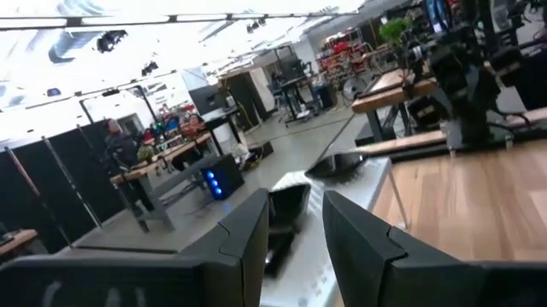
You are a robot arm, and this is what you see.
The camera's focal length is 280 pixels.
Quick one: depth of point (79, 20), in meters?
3.54 m
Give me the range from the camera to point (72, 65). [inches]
166 in
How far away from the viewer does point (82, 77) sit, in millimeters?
4300 mm
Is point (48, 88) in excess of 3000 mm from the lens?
yes
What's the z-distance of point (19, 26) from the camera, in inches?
123 in
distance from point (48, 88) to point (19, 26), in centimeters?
118 cm
